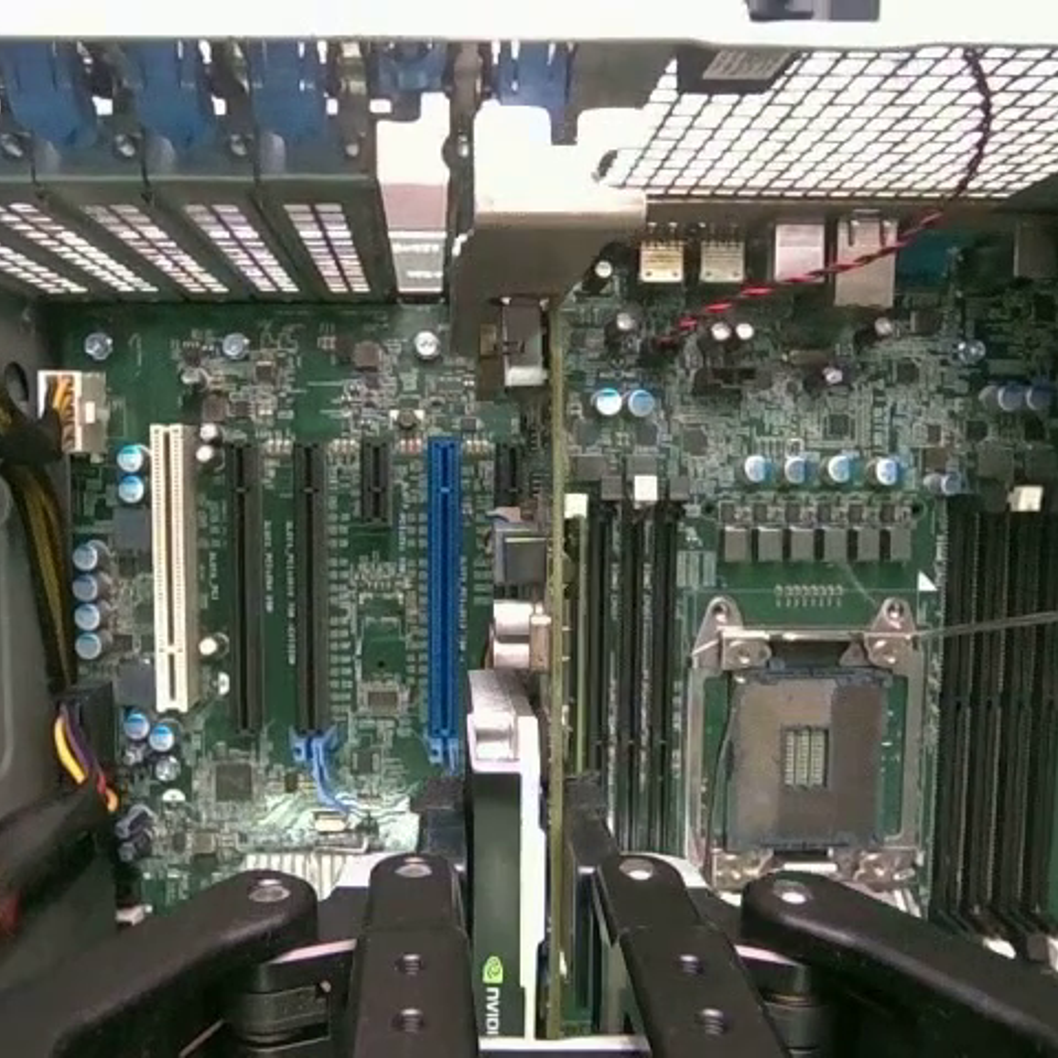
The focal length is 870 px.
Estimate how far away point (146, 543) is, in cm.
26.5
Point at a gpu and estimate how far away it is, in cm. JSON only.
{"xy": [505, 882], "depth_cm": 13.0}
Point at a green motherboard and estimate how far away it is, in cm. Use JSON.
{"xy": [349, 375], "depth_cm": 26.8}
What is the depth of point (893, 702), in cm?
27.8
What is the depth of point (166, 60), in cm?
13.9
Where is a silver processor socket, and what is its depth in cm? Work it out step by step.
Location: (807, 739)
Edge pixels: (688, 743), (922, 746)
Apparent span = √((922 - 688)² + (746 - 743)²) = 234 px
Real span ≈ 7.6 cm
Depth = focal length × real span / apparent span = 870 × 7.6 / 234 = 28.3 cm
